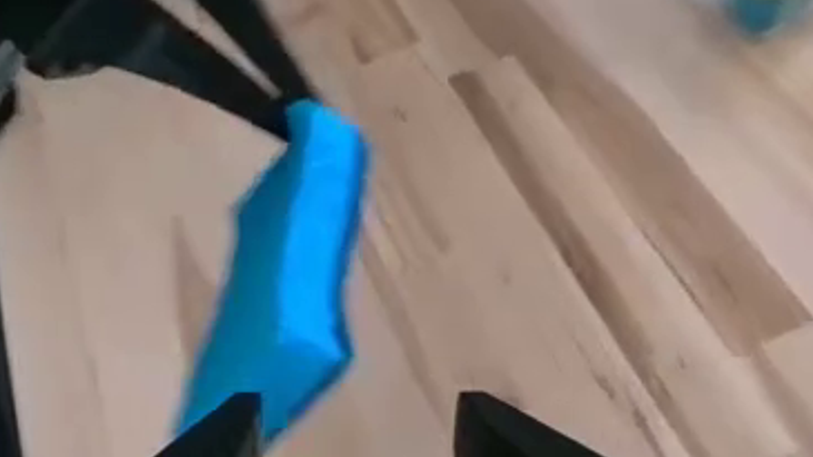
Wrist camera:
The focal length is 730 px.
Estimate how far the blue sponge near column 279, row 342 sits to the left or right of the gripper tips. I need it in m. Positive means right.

-0.015

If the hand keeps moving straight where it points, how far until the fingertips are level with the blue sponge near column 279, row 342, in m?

0.034

